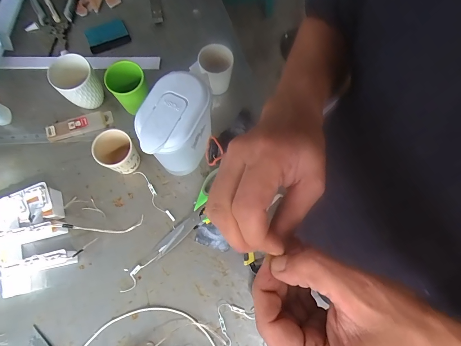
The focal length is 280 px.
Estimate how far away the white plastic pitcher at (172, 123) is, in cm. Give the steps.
Edge pixels: (173, 71), (173, 175)
Actual span ≈ 19.1 cm
Apparent span = 175 − 71 = 104 px
Distance from the camera = focal length × actual span / apparent span = 280 × 19.1 / 104 = 51.4 cm
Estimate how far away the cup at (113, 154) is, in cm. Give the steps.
Edge pixels: (91, 152), (138, 152)
Actual span ≈ 9.5 cm
Apparent span = 138 − 91 = 47 px
Distance from the camera = focal length × actual span / apparent span = 280 × 9.5 / 47 = 56.6 cm
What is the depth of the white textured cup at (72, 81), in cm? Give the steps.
Edge pixels: (54, 59), (102, 104)
Actual span ≈ 13.1 cm
Apparent span = √((102 − 54)² + (104 − 59)²) = 66 px
Distance from the camera = focal length × actual span / apparent span = 280 × 13.1 / 66 = 55.6 cm
